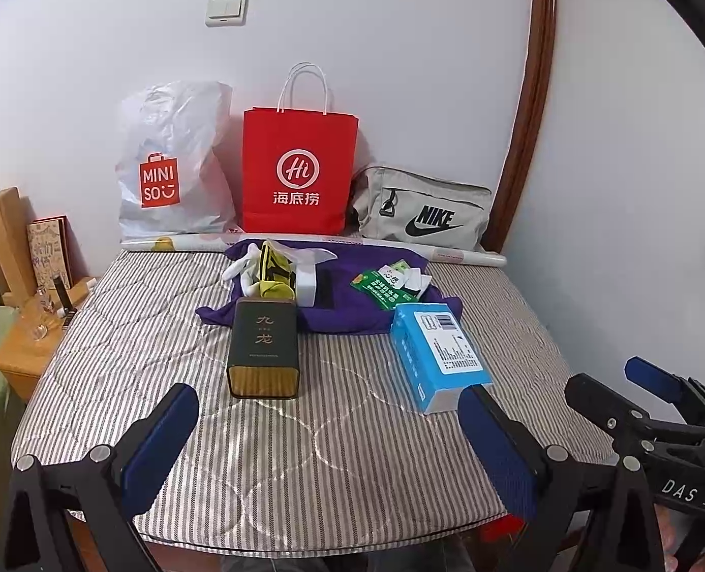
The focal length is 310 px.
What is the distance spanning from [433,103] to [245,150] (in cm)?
47.5

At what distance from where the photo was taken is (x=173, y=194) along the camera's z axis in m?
0.498

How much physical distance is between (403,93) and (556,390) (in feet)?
2.326

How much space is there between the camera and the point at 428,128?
709 millimetres

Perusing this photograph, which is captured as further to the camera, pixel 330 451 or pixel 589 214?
pixel 589 214

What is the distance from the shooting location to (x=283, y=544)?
0.211 metres

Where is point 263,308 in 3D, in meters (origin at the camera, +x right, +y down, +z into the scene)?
(-0.113, 0.028, 0.384)

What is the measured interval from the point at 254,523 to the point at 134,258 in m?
0.538

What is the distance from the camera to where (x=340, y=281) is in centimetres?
56.5

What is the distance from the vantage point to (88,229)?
62.8 centimetres

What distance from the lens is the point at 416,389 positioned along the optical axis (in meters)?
0.378

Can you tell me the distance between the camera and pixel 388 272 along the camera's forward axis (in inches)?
22.22

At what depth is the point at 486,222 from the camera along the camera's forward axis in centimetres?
74.2

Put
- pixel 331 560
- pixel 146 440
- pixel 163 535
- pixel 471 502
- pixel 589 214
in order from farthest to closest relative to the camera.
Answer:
pixel 589 214 → pixel 331 560 → pixel 471 502 → pixel 163 535 → pixel 146 440

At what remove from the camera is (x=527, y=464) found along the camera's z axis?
6.4 cm

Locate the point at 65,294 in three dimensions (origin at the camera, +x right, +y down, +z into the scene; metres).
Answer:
(-0.724, 0.014, 0.544)

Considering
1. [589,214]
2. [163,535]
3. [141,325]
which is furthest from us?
[589,214]

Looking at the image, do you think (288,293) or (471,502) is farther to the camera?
(288,293)

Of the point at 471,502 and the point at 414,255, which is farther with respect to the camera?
the point at 414,255

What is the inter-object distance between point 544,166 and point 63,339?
1.126m

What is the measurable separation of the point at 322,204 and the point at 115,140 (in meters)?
0.547

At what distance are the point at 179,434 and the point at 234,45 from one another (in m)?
0.736

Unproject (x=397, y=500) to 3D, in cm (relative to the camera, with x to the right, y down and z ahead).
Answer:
(5.1, 22.3, 27.0)
